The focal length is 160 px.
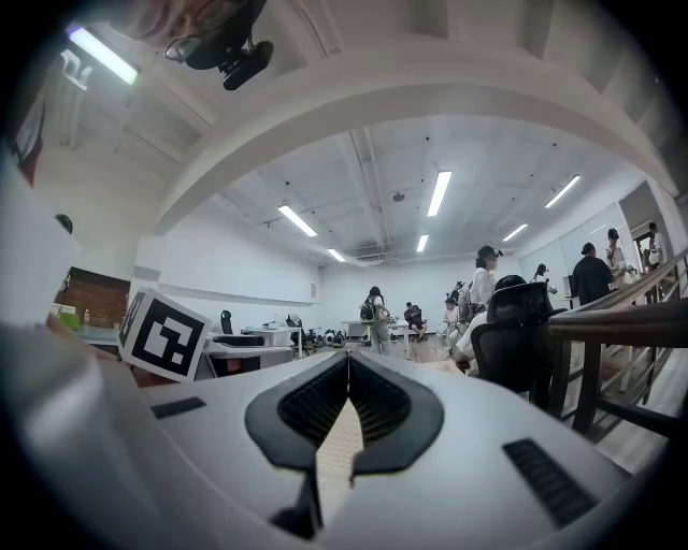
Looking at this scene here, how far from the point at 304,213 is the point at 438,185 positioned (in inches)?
116.12

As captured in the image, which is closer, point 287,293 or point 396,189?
point 396,189

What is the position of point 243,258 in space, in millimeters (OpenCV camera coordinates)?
(-2472, -357, 3429)

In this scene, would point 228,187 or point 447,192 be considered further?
point 447,192

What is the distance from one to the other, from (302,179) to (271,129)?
7.511ft

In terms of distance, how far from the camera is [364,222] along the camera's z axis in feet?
14.60

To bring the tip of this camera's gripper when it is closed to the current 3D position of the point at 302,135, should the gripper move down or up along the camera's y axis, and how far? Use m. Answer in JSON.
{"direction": "up", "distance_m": 0.880}

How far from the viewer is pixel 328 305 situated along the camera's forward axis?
6151 millimetres

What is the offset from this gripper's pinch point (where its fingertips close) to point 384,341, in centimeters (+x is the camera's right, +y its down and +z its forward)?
(72.3, 133.0, 306.6)

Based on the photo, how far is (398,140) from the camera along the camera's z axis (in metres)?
2.14

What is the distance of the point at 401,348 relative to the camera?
400.0 centimetres

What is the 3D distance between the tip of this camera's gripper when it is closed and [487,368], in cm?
88.7

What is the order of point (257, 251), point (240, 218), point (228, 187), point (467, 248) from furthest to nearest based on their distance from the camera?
point (467, 248) → point (257, 251) → point (240, 218) → point (228, 187)

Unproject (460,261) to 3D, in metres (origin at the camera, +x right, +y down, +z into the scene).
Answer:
(4.147, -0.450, 5.417)

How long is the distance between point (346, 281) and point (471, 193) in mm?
4884

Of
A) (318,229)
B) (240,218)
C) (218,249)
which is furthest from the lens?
(318,229)

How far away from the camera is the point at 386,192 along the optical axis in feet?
11.22

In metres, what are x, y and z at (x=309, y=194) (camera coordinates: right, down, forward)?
(-0.844, -1.652, 3.186)

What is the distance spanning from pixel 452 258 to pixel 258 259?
251.03 inches

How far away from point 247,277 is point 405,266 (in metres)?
5.06

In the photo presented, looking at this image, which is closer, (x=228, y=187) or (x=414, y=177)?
(x=228, y=187)

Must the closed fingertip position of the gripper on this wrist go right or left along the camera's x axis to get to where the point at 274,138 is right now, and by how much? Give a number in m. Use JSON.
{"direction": "left", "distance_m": 0.445}

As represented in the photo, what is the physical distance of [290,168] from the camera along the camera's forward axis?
246.4 centimetres

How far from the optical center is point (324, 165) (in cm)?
251.0

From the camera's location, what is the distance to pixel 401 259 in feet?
18.74

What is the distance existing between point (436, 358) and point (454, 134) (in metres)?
4.13

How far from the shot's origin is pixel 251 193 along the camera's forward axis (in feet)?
9.05
